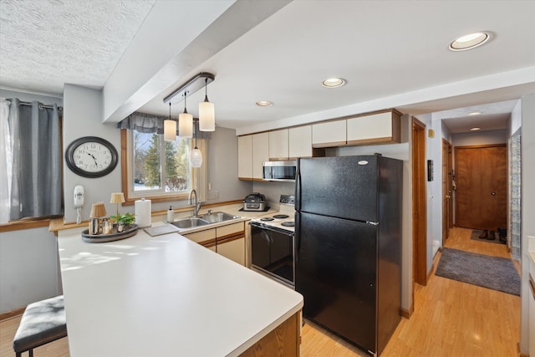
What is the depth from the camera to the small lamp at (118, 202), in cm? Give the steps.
Edge pixels: (115, 192), (118, 216)
True size across the line of sight ≈ 23.6 cm
Size in the image = √((118 − 115)² + (216 − 192)²) = 24 px
Focal length ≈ 230 px
Depth = focal length × true size ÷ size in the image = 230 × 23.6 ÷ 24 = 226.2 cm
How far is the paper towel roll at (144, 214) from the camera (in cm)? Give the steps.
Edge pixels: (143, 198), (142, 227)
True size across the line of sight ≈ 30.7 cm
Size in the image = √((143 − 142)² + (227 − 198)²) = 29 px
Depth = focal length × true size ÷ size in the image = 230 × 30.7 ÷ 29 = 243.5 cm
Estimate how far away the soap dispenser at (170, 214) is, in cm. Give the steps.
Edge pixels: (170, 205), (170, 223)
True size across the line of sight ≈ 21.4 cm
Size in the image = 223 − 205 = 18 px
Depth = focal length × true size ÷ size in the image = 230 × 21.4 ÷ 18 = 273.4 cm
